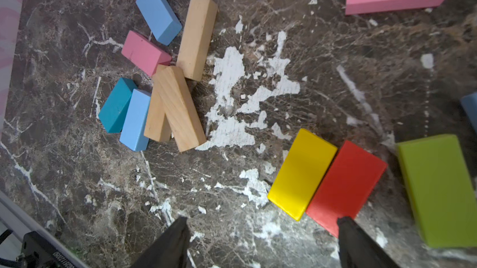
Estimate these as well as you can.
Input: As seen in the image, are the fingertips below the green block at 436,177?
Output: Yes.
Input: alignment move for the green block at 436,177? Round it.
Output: That's 4 inches right and 0 inches up.
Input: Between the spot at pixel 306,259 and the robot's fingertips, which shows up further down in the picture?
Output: In the picture, the spot at pixel 306,259 appears further down.
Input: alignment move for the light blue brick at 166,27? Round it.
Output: That's 4 inches left and 3 inches up.
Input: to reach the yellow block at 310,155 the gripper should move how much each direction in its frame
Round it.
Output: Estimate: 1 inch right, 0 inches up and 2 inches forward.
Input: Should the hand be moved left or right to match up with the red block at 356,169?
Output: I'd say right.
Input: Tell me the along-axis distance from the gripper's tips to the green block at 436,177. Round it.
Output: Still 1 inch.
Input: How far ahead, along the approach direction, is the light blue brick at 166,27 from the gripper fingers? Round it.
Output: 6 inches forward.
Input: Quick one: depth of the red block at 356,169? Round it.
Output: The depth is 5 inches.
